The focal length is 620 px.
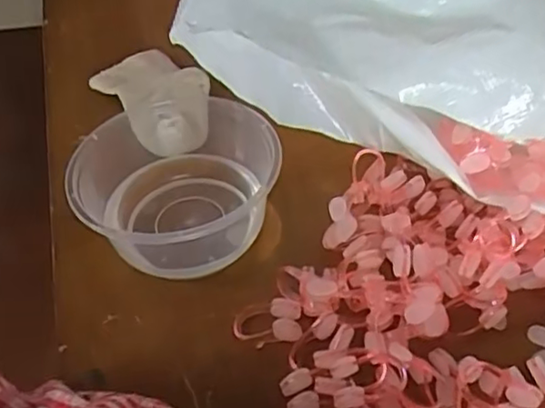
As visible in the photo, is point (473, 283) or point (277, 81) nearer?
point (473, 283)

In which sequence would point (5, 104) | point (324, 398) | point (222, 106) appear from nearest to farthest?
1. point (324, 398)
2. point (222, 106)
3. point (5, 104)

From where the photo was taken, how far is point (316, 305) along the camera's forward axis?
332 millimetres

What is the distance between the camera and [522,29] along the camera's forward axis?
31.2 cm

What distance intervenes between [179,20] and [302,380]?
0.618 ft

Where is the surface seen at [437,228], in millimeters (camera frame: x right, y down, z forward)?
(96, 14, 361)

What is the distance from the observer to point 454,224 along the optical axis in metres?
0.368

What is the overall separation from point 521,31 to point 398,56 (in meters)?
0.064

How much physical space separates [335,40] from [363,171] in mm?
107

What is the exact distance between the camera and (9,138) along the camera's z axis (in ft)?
2.738

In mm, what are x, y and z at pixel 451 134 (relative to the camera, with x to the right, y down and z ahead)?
(108, -42, 372)

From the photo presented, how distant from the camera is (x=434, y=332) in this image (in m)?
0.318

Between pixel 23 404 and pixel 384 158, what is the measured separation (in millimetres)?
255

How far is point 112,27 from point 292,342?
38.5cm

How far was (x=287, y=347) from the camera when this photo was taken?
334 millimetres

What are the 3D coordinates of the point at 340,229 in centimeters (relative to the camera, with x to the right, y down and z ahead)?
(4.0, 1.5, 36.5)

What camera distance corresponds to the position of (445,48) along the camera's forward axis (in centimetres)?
31.4

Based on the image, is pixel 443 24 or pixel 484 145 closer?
pixel 443 24

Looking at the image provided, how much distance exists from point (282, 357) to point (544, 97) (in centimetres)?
19.4

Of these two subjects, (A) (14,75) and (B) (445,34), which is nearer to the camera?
(B) (445,34)

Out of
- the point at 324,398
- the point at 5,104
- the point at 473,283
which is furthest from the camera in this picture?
the point at 5,104

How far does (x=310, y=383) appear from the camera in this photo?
1.006 ft

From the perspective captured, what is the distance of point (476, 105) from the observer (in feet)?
1.050
